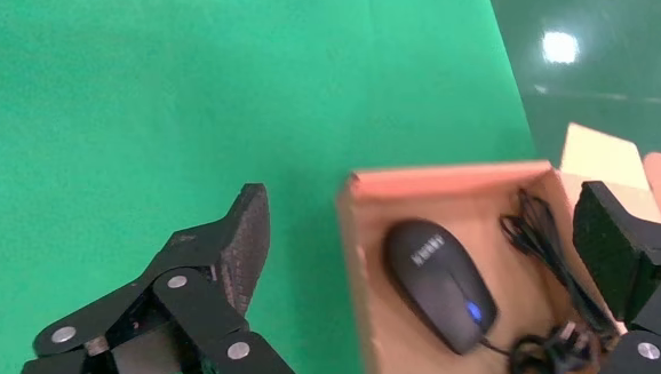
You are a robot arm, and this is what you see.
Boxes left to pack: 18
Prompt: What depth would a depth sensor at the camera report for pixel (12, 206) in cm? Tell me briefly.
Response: Approximately 33.2 cm.

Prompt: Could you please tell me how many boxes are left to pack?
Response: There are 18 boxes left to pack.

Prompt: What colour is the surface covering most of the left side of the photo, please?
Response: The surface is green.

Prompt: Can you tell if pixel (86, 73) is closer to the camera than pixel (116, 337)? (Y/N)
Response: N.

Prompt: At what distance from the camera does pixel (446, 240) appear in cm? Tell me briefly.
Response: Depth: 35.0 cm.

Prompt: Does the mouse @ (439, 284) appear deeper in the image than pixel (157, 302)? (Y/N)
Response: Y.

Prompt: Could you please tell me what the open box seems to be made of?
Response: Cardboard

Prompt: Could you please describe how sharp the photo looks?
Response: Slightly blurry and soft

